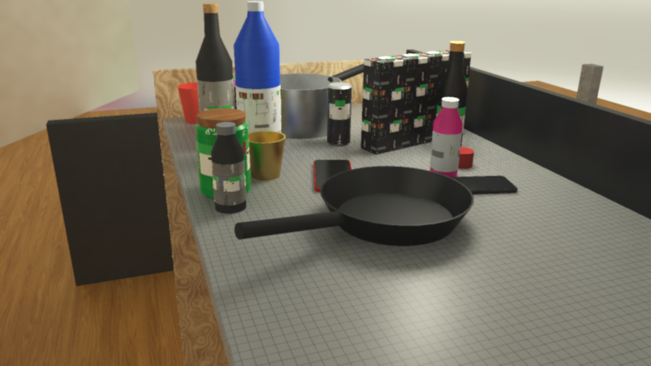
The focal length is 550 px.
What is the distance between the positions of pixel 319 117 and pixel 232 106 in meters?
0.207

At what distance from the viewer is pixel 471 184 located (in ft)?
3.283

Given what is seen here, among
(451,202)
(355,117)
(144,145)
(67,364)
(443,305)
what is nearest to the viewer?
(443,305)

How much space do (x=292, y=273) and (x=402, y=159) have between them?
50.1 centimetres

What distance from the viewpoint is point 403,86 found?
3.791 ft

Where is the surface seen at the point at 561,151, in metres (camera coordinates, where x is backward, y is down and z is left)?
(-1.056, -0.061, -0.455)

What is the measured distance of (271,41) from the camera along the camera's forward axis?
1.032 m

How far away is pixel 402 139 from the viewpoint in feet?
3.949

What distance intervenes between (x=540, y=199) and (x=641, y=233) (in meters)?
0.168

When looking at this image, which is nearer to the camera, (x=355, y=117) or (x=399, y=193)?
(x=399, y=193)

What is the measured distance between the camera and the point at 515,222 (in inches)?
34.33

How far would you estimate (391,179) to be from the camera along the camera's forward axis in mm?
973

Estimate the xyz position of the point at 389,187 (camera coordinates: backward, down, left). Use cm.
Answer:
(-97.1, 0.8, -11.2)

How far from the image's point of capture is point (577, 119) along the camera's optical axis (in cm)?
101.0

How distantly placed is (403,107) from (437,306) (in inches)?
23.84

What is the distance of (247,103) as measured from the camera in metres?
1.060

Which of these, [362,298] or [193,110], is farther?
[193,110]
